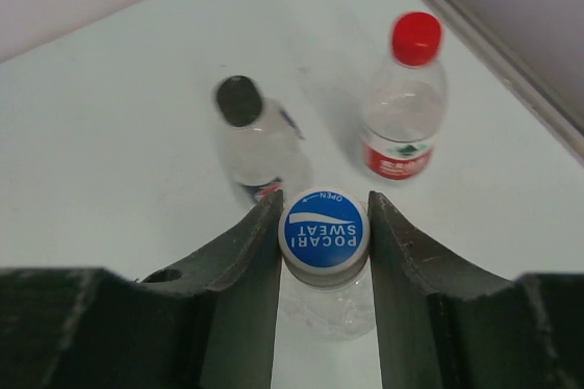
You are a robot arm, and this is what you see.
which one's actually smaller, the bottle at (x=404, y=104) or the red cap at (x=419, y=31)?
The red cap
Would you say the black cap at (x=237, y=96) is narrower than 6 cm?
Yep
Toward the black cap at (x=237, y=96): does the blue-topped cap at (x=323, y=224) go closer to the camera or farther from the camera?
Farther
Camera-relative depth: does the red cap at (x=419, y=31) move closer or farther to get to the blue-topped cap at (x=323, y=224)?
Closer
If the blue-topped cap at (x=323, y=224) stays put, does the bottle at (x=404, y=104) need a nudge closer to the camera or farther from the camera to meet it?
Closer
